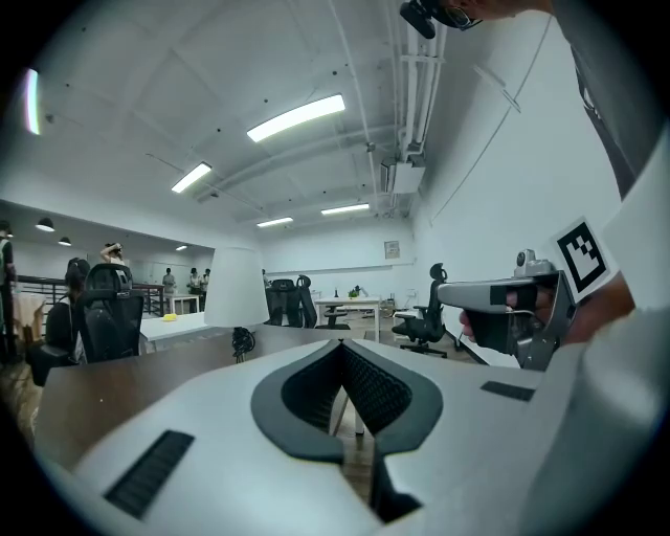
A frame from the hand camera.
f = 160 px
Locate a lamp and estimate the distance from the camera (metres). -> [236, 290], 0.3 m
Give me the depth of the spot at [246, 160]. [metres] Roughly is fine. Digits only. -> 2.4
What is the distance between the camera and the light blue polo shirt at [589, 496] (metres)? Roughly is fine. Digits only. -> No light blue polo shirt in this image.
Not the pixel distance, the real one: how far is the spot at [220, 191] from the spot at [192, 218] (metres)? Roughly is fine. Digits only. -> 1.3
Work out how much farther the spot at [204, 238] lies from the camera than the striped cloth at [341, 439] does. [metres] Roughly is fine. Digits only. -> No striped cloth in view.
